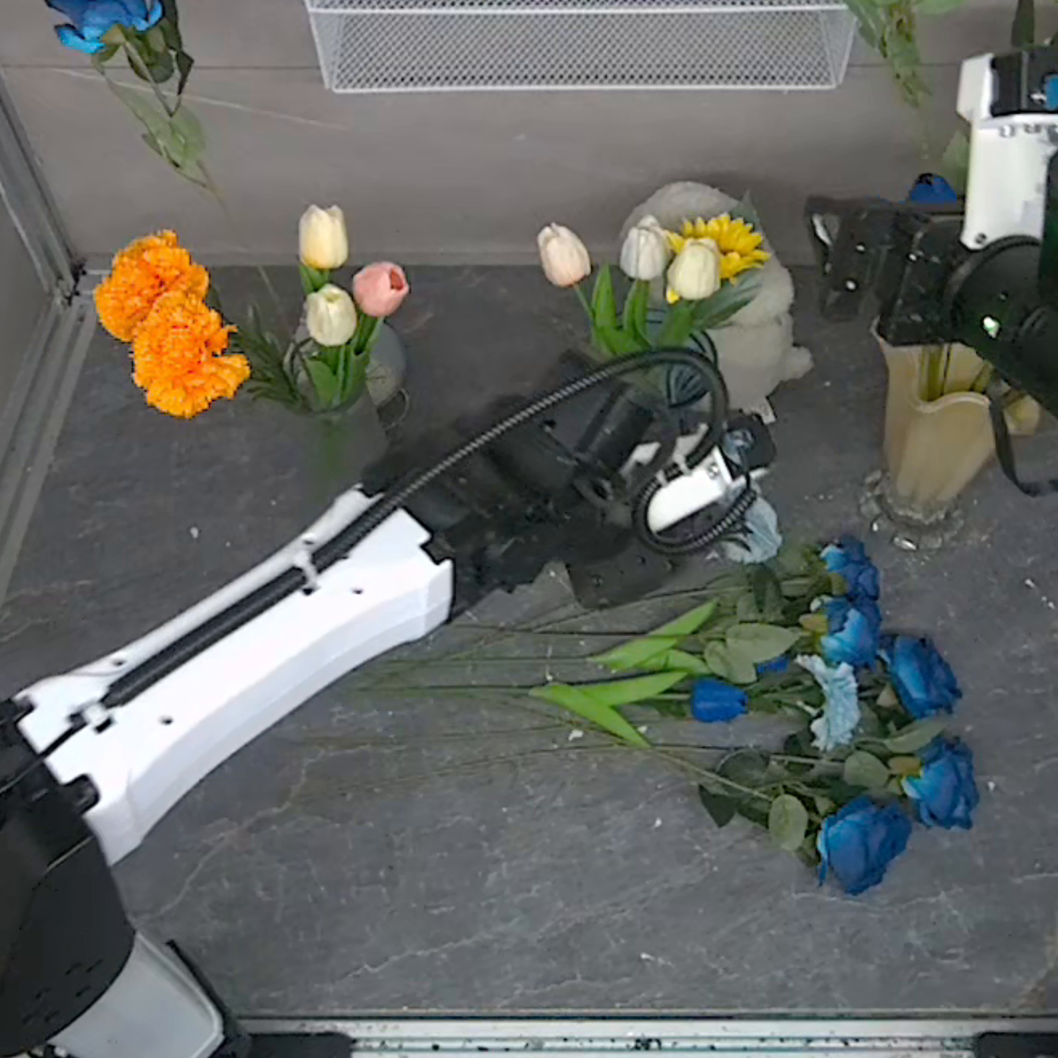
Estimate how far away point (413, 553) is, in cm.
52.2
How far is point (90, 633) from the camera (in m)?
0.972
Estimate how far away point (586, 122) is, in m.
1.135
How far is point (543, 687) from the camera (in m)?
0.917
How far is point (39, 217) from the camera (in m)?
1.197
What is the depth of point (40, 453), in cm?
110.5
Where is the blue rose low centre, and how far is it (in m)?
(944, 787), 0.836 m
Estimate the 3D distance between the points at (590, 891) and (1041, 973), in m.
0.313
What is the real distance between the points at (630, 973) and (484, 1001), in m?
0.101
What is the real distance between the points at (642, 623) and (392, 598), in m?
0.471
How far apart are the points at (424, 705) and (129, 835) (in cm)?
48.9
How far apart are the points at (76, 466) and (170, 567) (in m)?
0.153
